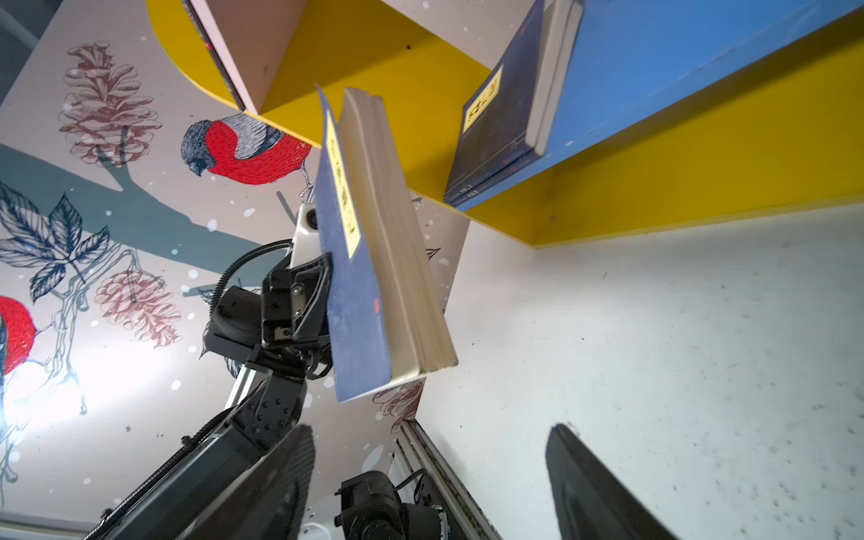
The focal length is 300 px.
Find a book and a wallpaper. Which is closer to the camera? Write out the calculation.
Book: at (391, 344), depth ≈ 17.7 cm
Wallpaper: at (148, 182), depth ≈ 63.0 cm
Compare the depths: 17.7 < 63.0
Answer: book
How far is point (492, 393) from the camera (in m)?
0.44
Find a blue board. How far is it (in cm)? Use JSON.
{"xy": [652, 51], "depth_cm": 16.5}
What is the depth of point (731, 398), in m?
0.20
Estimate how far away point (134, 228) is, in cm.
61.5
